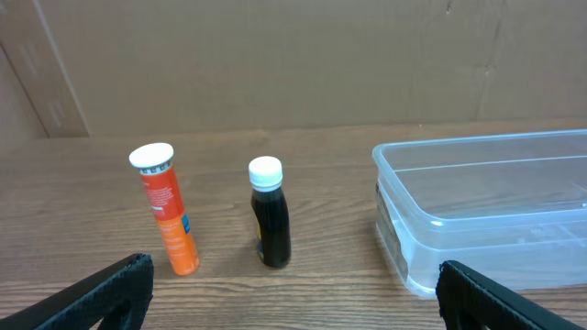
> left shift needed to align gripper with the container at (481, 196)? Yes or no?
No.
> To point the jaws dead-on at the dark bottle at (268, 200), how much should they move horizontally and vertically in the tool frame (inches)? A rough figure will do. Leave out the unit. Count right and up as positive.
[-1, -3]
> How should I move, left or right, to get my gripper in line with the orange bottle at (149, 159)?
left
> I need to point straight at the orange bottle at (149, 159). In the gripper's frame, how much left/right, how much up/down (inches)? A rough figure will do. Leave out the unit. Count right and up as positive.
[-5, -1]
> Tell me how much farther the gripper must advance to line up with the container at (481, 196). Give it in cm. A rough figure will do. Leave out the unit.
24
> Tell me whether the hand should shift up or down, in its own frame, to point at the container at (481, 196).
down
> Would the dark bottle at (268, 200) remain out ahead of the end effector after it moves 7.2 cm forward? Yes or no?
Yes.
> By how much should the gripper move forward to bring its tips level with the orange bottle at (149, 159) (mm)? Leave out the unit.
145
